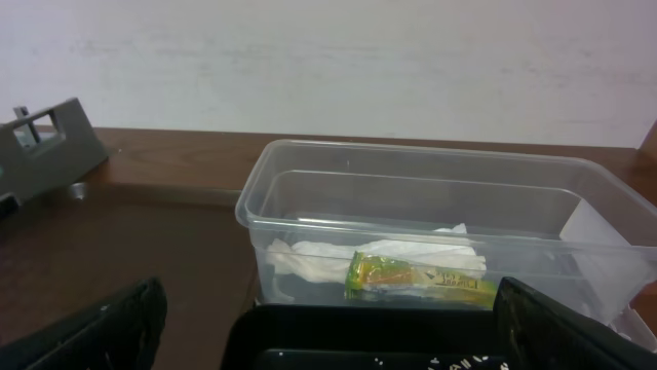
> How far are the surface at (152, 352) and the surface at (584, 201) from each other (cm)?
37.4 centimetres
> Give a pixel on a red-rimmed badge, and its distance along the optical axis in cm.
I don't see the red-rimmed badge anywhere in the frame.
